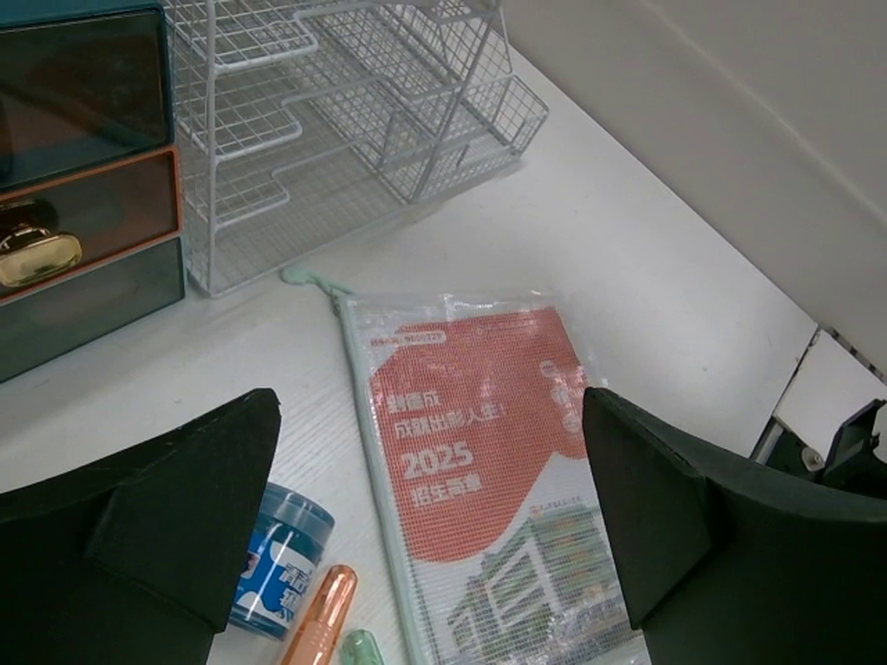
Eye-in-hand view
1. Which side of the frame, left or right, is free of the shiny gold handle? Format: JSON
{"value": "right"}
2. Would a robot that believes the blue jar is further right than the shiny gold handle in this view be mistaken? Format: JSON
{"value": "no"}
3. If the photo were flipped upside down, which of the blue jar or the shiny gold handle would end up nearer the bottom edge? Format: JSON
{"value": "the shiny gold handle"}
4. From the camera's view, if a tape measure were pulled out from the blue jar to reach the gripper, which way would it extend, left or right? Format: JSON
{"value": "right"}
